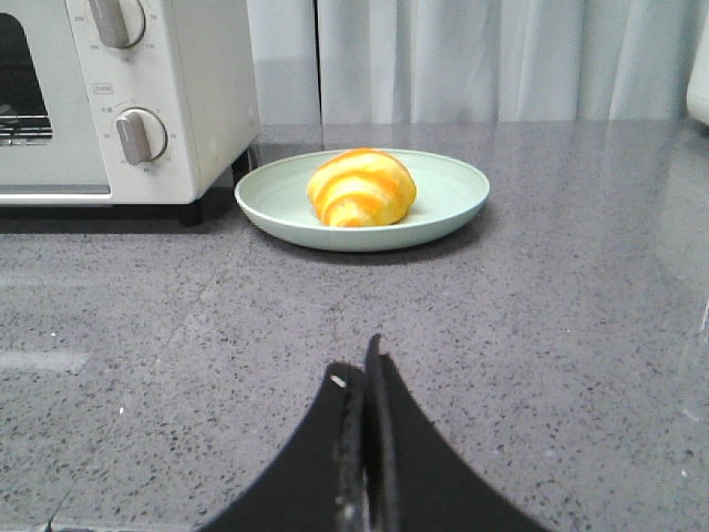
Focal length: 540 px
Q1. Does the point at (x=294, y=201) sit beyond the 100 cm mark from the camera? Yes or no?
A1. No

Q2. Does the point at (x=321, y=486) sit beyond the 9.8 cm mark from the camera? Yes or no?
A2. No

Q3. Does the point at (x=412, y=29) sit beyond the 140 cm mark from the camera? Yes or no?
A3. No

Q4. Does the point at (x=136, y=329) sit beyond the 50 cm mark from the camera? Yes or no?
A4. No

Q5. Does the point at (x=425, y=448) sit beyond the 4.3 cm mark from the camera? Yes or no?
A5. Yes

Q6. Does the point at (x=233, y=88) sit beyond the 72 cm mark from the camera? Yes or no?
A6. No

